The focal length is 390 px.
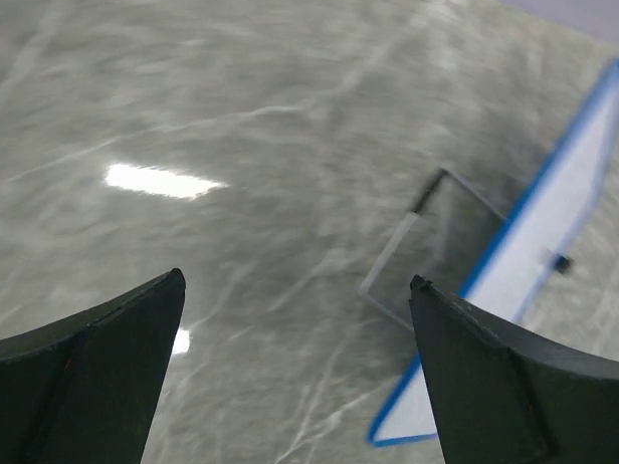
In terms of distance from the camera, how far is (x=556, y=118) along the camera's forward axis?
1.387 ft

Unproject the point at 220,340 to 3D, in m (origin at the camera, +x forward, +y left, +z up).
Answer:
(0.357, 0.081, -0.099)

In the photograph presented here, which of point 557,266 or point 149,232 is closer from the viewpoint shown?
point 149,232

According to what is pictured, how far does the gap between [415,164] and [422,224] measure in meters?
0.060

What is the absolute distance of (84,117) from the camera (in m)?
0.317

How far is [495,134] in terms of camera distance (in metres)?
0.407

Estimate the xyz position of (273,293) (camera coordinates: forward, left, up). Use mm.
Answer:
(365, 33, -57)

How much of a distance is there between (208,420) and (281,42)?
0.349 m

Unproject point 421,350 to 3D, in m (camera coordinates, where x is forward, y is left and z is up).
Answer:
(0.134, -0.039, -0.041)

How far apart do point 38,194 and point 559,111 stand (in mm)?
511

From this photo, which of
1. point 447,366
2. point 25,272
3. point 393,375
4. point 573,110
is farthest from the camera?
point 573,110

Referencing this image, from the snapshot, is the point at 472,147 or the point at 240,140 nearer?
the point at 240,140

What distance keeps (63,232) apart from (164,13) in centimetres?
19.8

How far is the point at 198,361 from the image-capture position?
353mm

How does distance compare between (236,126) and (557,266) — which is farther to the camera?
(557,266)

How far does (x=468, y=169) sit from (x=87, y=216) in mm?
359

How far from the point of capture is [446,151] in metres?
0.395

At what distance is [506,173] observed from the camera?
0.414 meters

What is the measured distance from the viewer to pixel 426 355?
128 mm

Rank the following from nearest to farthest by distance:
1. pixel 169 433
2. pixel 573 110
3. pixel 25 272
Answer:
pixel 25 272
pixel 169 433
pixel 573 110

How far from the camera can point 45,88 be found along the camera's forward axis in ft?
1.013

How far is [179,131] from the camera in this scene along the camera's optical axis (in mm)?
335

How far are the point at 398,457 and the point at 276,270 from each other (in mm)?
242
